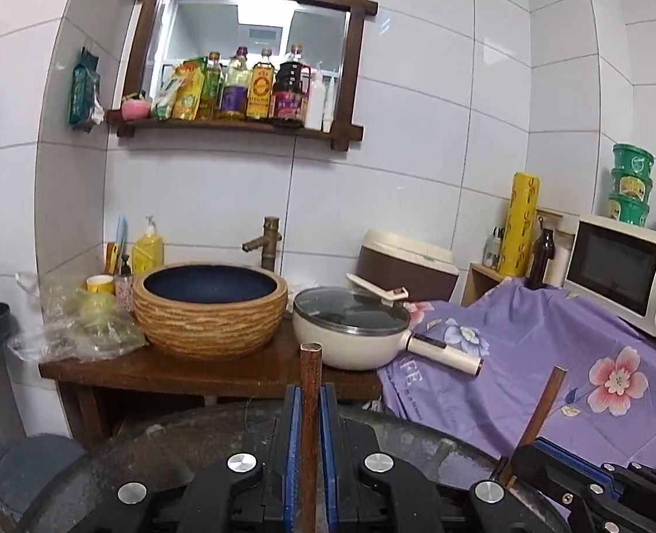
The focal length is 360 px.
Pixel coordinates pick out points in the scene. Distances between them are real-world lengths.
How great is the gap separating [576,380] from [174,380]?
0.93 metres

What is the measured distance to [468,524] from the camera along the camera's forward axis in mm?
57

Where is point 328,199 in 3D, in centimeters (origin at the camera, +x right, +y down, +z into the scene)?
(0.4, -21.2, 111.2)

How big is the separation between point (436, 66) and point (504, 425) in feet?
3.68

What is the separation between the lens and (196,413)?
0.57 meters

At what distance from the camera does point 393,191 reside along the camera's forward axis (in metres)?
1.15

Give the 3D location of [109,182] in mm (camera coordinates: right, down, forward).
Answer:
(-678, -281, 946)

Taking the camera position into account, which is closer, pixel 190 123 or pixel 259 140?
pixel 190 123

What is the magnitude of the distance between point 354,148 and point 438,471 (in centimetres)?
92.7

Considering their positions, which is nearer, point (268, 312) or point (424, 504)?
point (424, 504)

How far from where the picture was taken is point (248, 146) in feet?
3.35

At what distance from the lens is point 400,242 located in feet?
3.20

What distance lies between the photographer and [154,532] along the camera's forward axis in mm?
55

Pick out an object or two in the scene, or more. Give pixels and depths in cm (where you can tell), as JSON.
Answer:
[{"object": "woven basin", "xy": [209, 312], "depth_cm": 67.3}, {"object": "wooden-handled spoon", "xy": [312, 469]}, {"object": "purple flowered cloth", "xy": [574, 393], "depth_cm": 66.1}, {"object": "white pan", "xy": [350, 332], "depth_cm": 73.0}, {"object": "microwave", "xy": [632, 271]}]

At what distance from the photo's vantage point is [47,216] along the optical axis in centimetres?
62.3

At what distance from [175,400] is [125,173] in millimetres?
697

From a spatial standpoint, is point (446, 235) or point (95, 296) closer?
point (95, 296)

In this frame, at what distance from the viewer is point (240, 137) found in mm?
1009
